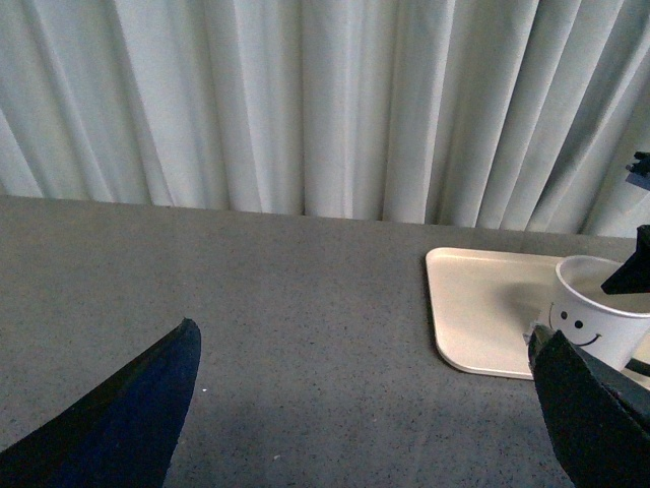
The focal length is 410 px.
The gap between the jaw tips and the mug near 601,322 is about 14in.
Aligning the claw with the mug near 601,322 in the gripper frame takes 9in right and 6in down.
